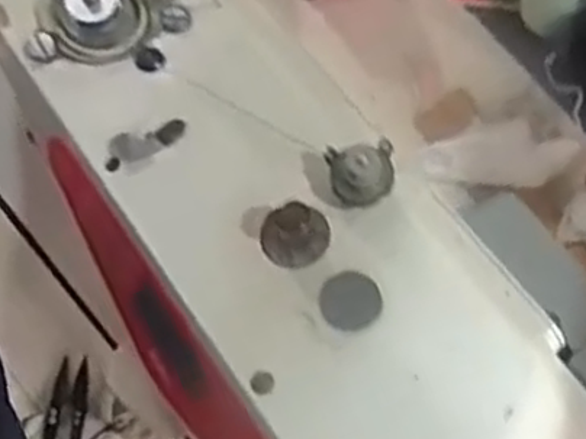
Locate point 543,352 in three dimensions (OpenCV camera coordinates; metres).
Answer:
(0.101, 0.054, 0.374)

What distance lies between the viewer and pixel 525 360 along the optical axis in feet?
1.20

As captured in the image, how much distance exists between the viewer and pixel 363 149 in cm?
37.2

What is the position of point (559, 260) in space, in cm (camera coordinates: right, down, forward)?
(11.7, 1.8, 41.1)

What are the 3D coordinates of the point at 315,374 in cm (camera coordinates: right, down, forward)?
(0.9, 6.0, 36.2)

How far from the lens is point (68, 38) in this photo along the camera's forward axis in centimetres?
41.5

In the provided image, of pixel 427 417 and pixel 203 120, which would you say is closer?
pixel 427 417

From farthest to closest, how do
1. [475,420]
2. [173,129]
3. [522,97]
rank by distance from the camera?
[522,97] → [173,129] → [475,420]

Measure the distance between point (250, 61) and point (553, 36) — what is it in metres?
0.31

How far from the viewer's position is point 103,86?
1.351 feet

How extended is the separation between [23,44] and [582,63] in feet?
1.20

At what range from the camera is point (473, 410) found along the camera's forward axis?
35.0cm

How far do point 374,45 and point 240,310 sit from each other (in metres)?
0.33

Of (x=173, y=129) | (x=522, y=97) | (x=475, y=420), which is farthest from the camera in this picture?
(x=522, y=97)

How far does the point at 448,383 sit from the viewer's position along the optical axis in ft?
1.16

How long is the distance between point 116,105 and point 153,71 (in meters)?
0.02

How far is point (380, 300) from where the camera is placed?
1.205ft

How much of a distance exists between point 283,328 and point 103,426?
0.24m

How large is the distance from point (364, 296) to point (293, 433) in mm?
59

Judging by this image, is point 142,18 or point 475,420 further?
point 142,18

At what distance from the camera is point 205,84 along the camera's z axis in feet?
1.34

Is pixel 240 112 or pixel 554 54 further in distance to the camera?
pixel 554 54

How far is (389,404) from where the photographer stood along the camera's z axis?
0.35 meters
